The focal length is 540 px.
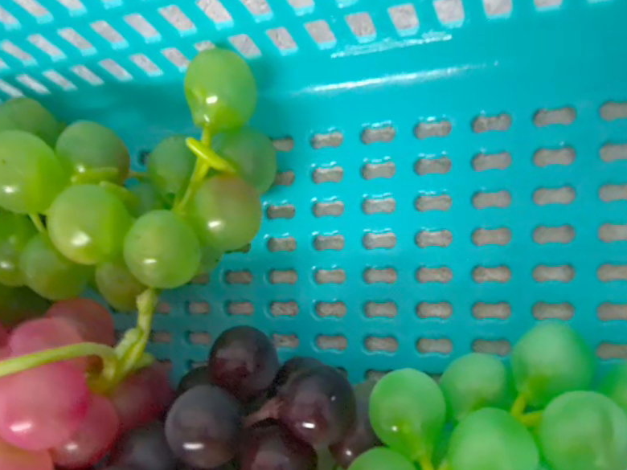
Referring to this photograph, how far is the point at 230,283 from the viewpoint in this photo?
176 mm

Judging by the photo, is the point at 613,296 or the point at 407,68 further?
the point at 407,68

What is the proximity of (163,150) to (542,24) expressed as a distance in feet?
0.333

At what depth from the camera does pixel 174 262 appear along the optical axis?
14.1 centimetres

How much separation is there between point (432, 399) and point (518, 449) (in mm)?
25

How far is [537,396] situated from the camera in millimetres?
117

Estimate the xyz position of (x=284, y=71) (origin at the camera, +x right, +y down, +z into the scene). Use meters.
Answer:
(-0.007, -0.041, 0.159)

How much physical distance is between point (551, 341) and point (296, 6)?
9.4 centimetres

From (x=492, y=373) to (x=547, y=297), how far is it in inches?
1.02

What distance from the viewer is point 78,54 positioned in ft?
0.542

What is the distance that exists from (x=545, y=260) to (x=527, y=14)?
55 mm

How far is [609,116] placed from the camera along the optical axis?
130mm

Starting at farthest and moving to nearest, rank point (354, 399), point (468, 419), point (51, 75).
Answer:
point (51, 75) > point (354, 399) > point (468, 419)

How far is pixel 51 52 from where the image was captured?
0.543 feet

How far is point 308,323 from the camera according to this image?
0.164 m

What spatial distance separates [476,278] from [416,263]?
17 millimetres

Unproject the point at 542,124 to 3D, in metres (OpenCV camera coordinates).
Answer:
(0.059, -0.026, 0.137)

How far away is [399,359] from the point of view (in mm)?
151

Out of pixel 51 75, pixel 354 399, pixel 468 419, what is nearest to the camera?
pixel 468 419

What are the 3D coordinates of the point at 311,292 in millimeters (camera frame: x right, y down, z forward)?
(0, 17, 164)

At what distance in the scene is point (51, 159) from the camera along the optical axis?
0.154 metres

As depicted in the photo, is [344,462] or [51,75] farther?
[51,75]

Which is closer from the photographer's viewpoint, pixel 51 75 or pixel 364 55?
pixel 364 55
